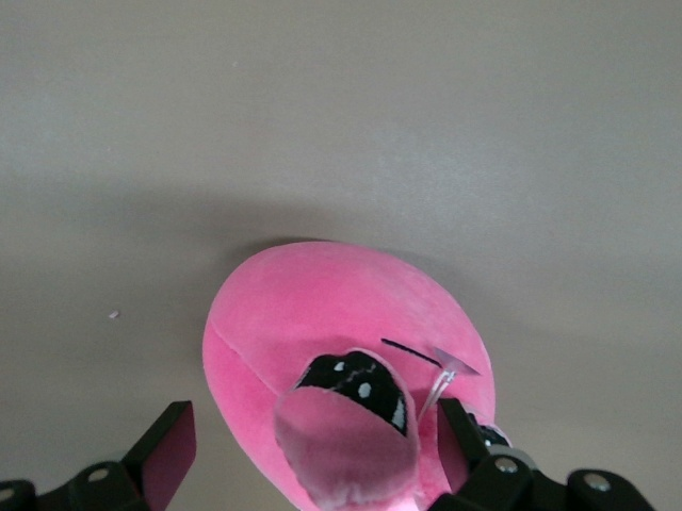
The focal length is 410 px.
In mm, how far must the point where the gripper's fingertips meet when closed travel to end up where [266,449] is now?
45

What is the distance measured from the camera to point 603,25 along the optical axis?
285 mm

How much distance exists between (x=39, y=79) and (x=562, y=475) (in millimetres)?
500

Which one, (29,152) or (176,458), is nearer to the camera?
(176,458)

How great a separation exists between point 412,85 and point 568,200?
0.467 ft

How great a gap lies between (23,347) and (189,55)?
253 mm

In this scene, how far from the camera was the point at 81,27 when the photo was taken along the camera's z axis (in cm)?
28.0

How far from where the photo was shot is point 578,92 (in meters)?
0.292

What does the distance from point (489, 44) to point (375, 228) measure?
151 mm

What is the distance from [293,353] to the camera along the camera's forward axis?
0.612 ft

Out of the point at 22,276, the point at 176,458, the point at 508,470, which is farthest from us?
the point at 22,276

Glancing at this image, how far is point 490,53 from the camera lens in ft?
0.941

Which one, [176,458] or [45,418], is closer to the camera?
[176,458]

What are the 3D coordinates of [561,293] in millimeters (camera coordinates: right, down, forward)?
(167, 28, 314)

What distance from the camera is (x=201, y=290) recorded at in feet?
1.016

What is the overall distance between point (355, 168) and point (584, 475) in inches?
9.31

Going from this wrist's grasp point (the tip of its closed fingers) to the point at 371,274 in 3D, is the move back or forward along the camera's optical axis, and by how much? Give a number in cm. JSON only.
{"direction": "forward", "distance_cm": 4.3}

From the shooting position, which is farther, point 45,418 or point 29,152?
point 45,418

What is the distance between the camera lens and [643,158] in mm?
300

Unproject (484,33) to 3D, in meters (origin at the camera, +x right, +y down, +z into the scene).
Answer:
(0.098, -0.156, 0.285)

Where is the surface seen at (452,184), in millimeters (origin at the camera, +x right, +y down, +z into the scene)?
(79, -53, 300)

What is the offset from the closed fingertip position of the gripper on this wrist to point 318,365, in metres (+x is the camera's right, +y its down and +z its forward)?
(0.000, -0.014, 0.011)

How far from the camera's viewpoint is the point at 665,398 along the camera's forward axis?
0.329 meters

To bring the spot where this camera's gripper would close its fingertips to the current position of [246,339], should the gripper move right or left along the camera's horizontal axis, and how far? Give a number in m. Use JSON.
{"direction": "left", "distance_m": 0.036}

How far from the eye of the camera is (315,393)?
0.164 m

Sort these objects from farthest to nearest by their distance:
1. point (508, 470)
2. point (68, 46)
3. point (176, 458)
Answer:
point (68, 46)
point (176, 458)
point (508, 470)

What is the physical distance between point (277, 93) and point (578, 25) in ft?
0.706
